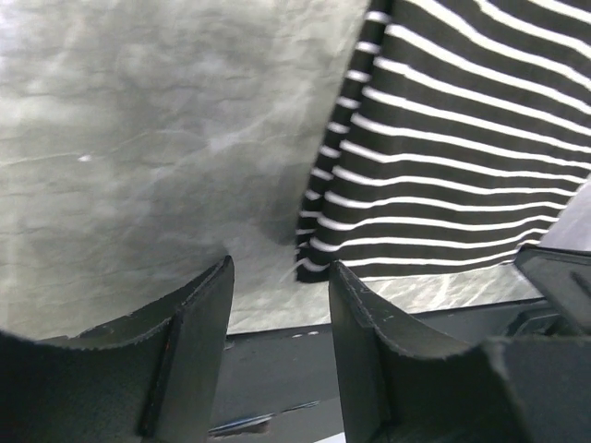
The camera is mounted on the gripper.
**Estimate the left/right move needed to align the gripper with the striped cloth near (454, 156). Report lengths in centimetres.**
right by 8.2 cm

**How deep is the striped cloth near (454, 156) relative to the fingertips, in the gripper's pointing direction? Report lengths in centimetres.**
5.4 cm

